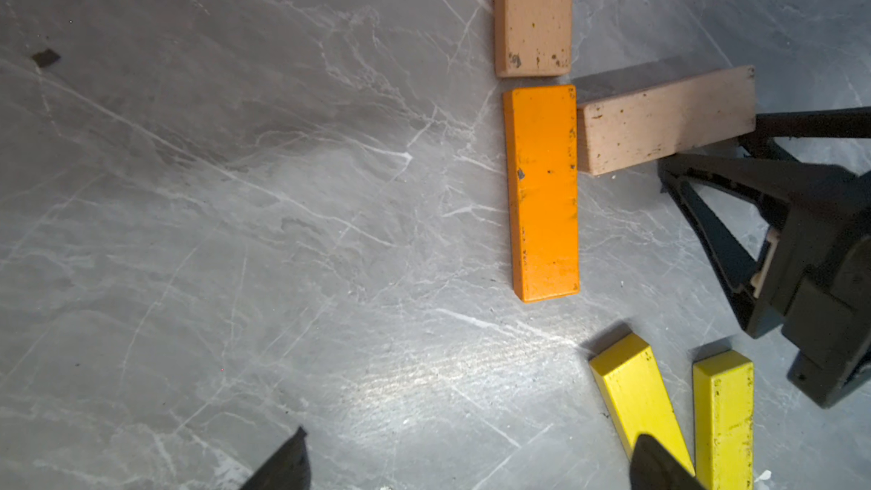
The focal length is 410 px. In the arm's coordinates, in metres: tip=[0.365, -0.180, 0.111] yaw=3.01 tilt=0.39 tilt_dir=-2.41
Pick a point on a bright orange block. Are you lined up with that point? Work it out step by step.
Bright orange block: pixel (536, 109)
Spot straight below the gripper: (420, 310)
Offset right in the image ≈ 0.048 m
Offset up in the image ≈ 0.082 m
Image right, in the arm's axes = (cos(yaw), sin(yaw)) = (cos(3.01), sin(3.01)) = (-0.991, 0.131)
Image up, in the arm's axes = (-sin(yaw), cos(yaw)) = (-0.131, -0.991)
Move = offset right * image right + offset up * image up = 0.048 * (-0.991, 0.131) + 0.082 * (-0.131, -0.991) = (-0.058, -0.075) m
New position = tip + move = (0.365, -0.180) + (-0.058, -0.075) = (0.307, -0.255) m
Length of the move = sqrt((-0.058)^2 + (-0.075)^2) = 0.095 m
Lined up (within 0.02 m)? 0.095 >= 0.02, so no
